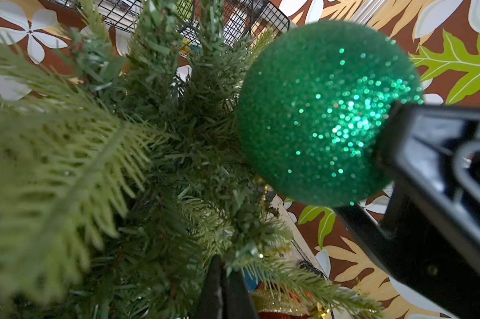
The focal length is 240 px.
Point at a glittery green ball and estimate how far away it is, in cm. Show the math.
Location: (325, 81)
Edge pixels: (245, 77), (379, 132)
Apparent size = √((379 − 245)² + (132 − 77)²) = 145 px
Real size ≈ 3.9 cm
Distance = focal length × real size ÷ apparent size = 240 × 3.9 ÷ 145 = 6.5 cm
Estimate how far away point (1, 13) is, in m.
0.352
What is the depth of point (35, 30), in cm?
38.7
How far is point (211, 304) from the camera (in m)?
0.069
